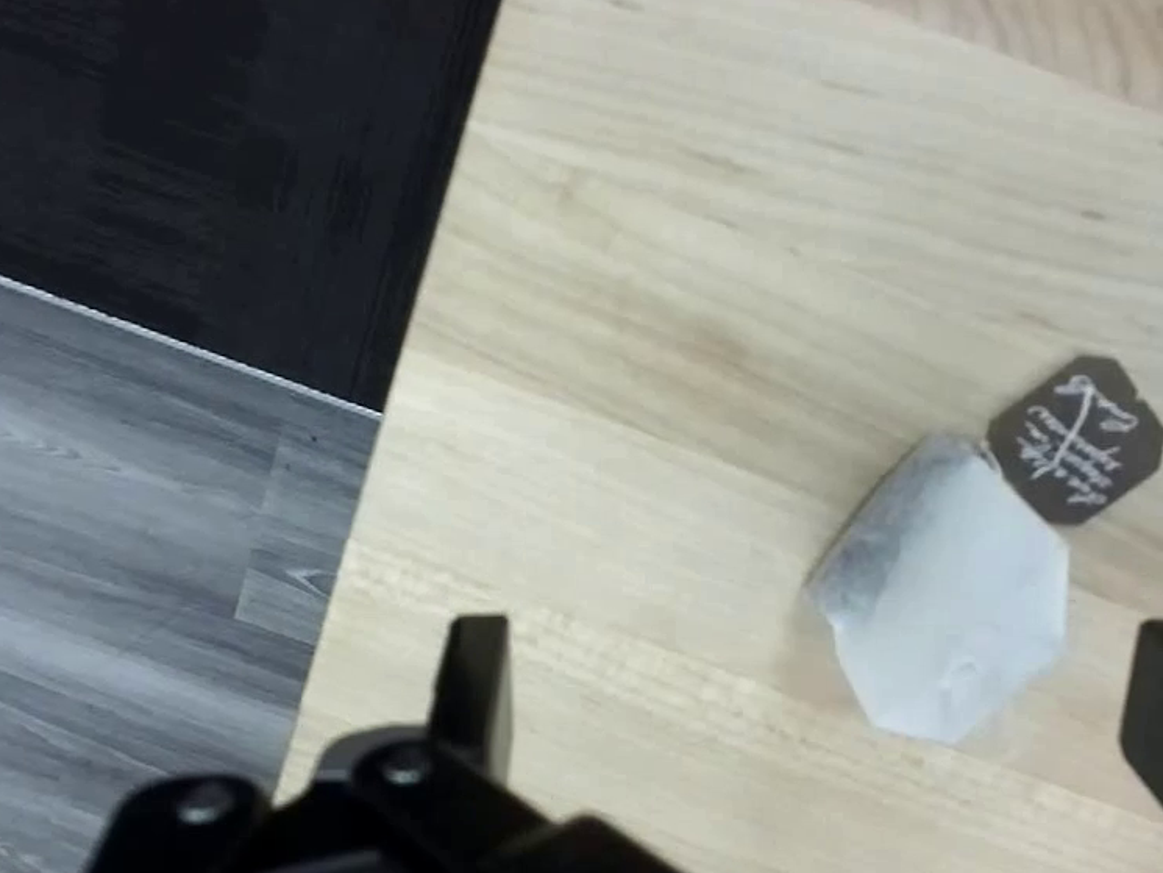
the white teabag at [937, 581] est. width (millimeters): 42
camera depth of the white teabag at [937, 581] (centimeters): 19.1
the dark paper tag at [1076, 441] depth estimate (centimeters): 21.6
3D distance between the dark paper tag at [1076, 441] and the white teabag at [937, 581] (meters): 0.049
